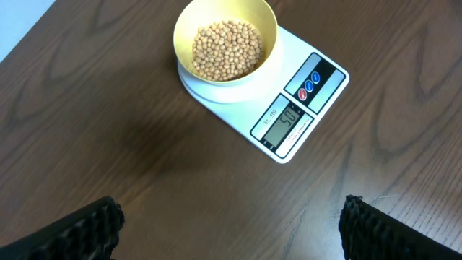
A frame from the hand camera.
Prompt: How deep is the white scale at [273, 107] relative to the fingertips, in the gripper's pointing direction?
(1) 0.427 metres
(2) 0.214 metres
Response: 2

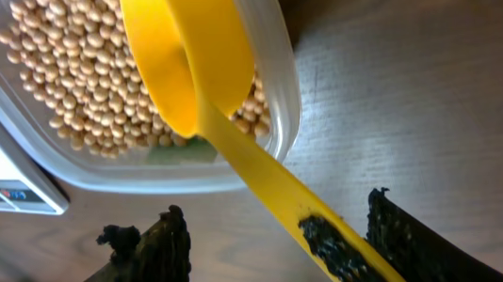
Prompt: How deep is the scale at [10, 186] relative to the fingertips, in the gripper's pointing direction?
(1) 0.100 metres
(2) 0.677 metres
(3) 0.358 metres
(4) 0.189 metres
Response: 4

